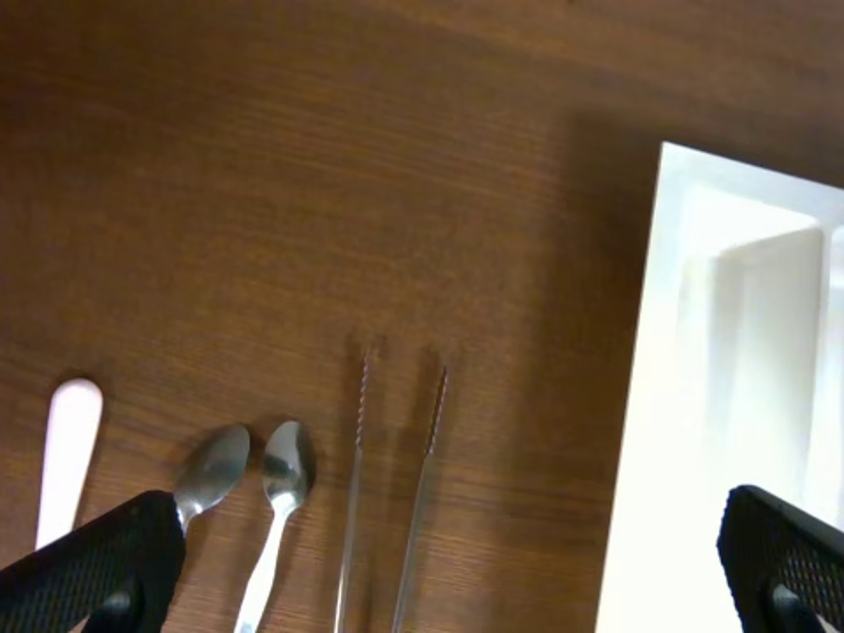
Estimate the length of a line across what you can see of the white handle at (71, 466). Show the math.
Real size ≈ 2.0 cm
Edges: (44, 461), (87, 469)
Size in the image = √((87 − 44)² + (469 − 461)²) = 44 px
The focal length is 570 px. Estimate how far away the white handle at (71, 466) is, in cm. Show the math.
Depth = focal length × real size / size in the image = 570 × 2.0 / 44 = 25.9 cm
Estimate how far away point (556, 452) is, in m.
0.298
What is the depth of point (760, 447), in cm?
28.5
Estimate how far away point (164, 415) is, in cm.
27.9
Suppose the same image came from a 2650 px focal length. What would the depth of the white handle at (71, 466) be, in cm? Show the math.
Depth = focal length × real size / size in the image = 2650 × 2.0 / 44 = 120.5 cm
